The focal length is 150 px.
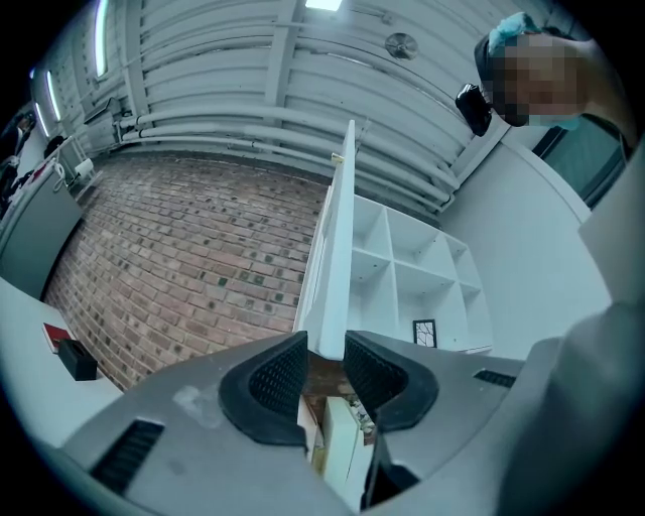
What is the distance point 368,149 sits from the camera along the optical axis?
1.167m

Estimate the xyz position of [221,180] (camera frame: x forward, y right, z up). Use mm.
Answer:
(927, -764, 564)

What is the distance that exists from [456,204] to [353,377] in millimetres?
1885

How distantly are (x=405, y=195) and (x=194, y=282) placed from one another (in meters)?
1.793

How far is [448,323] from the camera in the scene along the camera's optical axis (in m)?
0.563

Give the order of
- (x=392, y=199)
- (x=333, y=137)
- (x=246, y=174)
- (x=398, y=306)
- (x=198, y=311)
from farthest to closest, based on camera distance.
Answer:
1. (x=392, y=199)
2. (x=333, y=137)
3. (x=246, y=174)
4. (x=398, y=306)
5. (x=198, y=311)

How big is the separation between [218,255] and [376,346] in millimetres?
818

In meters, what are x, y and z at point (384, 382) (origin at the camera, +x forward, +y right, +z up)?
(0.065, 0.032, -0.067)

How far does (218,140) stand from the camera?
0.939 meters

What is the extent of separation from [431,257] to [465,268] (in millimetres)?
287

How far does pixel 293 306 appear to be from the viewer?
651mm

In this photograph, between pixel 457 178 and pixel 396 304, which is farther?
pixel 457 178

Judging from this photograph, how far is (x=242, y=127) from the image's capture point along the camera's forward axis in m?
0.891

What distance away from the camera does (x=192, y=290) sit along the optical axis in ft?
1.825

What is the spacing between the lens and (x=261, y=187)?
0.980m

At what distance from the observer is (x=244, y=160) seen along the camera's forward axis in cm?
111.3

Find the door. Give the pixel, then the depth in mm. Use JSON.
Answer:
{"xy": [338, 251], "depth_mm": 126}

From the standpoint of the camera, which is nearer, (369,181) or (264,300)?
(264,300)
